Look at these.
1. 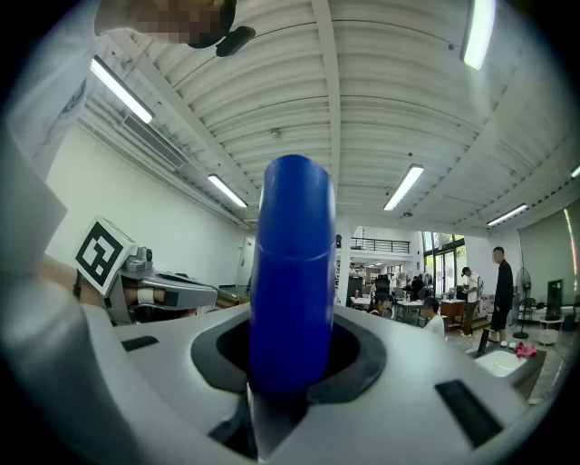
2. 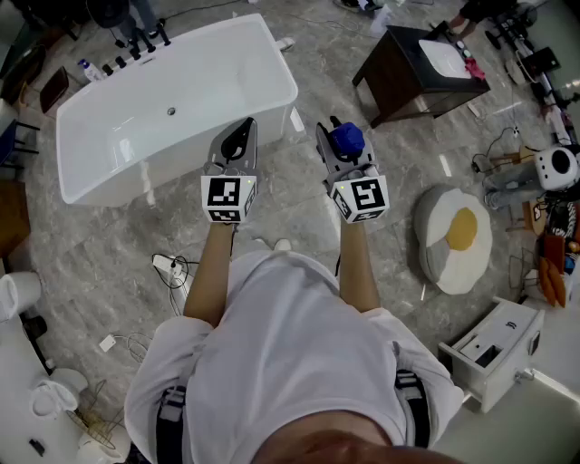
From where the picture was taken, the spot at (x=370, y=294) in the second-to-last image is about 2.99 meters away.
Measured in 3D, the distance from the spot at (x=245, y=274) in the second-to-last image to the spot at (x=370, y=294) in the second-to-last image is 4.53 meters.
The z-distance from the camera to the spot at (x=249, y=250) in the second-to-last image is 5.38 meters.
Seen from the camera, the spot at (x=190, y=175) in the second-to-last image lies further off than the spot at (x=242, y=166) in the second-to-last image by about 0.36 meters.
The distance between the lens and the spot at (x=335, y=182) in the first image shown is 2.18 meters.
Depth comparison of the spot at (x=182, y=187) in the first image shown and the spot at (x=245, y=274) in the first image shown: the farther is the spot at (x=245, y=274) in the first image shown.
